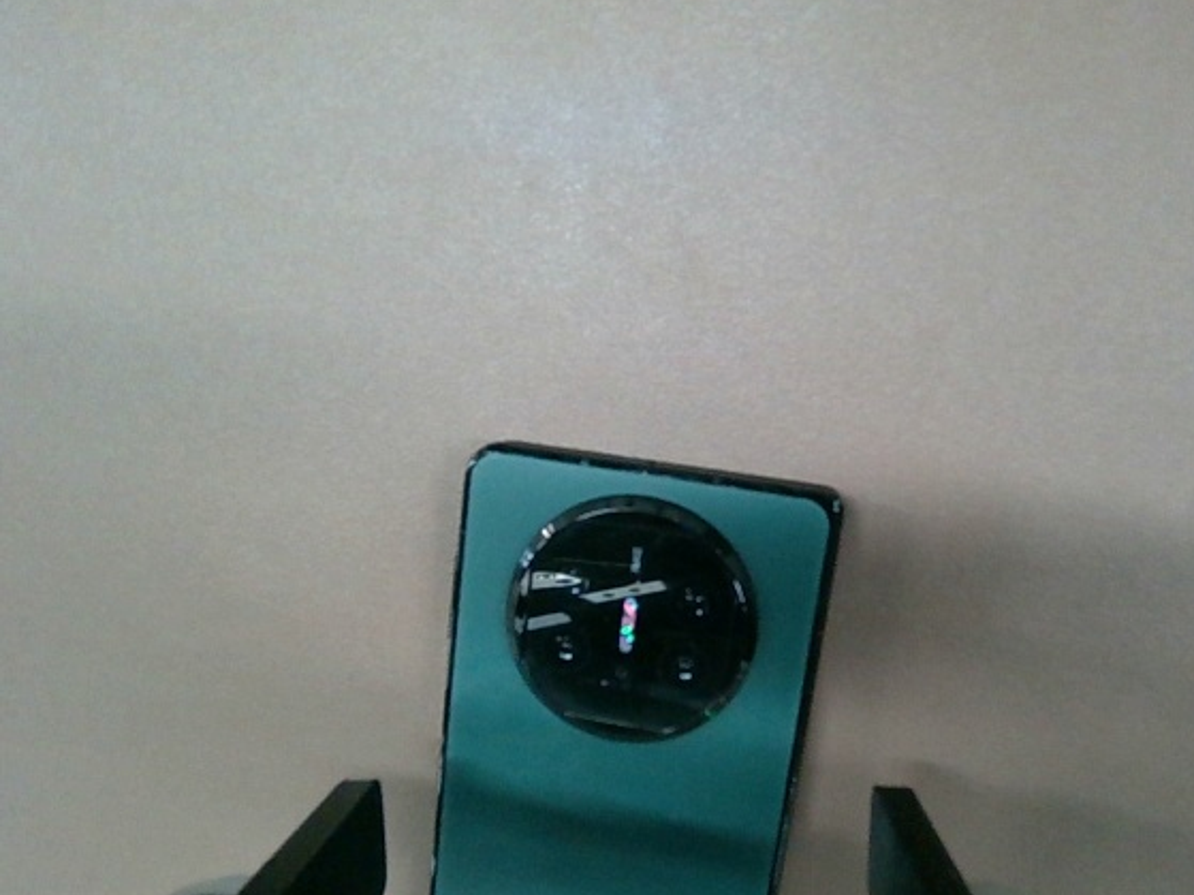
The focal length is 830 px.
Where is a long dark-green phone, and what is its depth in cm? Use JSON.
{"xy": [620, 735], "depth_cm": 16.1}
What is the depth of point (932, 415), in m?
0.157
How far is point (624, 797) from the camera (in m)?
0.167
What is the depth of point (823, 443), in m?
0.160
